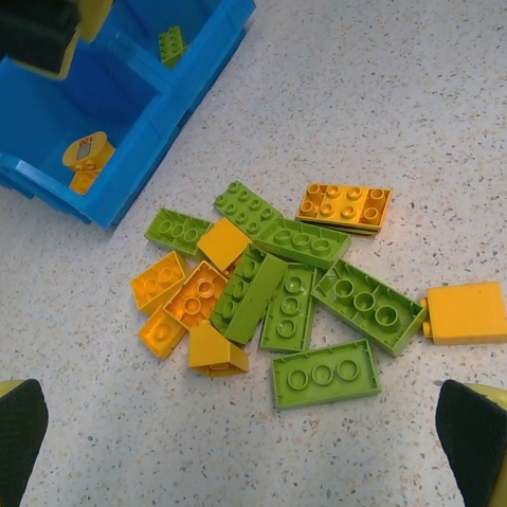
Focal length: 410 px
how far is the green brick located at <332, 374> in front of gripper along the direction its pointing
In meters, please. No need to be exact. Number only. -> 0.12
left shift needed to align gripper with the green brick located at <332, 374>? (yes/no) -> no
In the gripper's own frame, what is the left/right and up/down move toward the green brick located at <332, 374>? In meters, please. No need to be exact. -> right: 0.06 and down: 0.11
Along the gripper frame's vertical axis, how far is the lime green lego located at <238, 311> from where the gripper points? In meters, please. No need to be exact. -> down: 0.09
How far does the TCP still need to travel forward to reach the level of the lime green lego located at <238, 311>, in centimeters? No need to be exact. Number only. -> 16
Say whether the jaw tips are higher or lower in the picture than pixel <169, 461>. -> higher
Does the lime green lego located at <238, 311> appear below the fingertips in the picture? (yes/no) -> no
